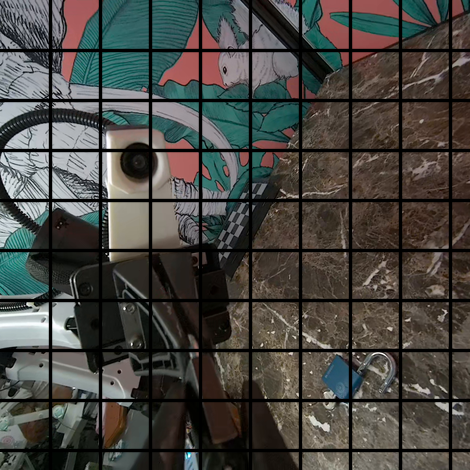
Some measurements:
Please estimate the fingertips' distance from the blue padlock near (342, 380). ~27.5cm
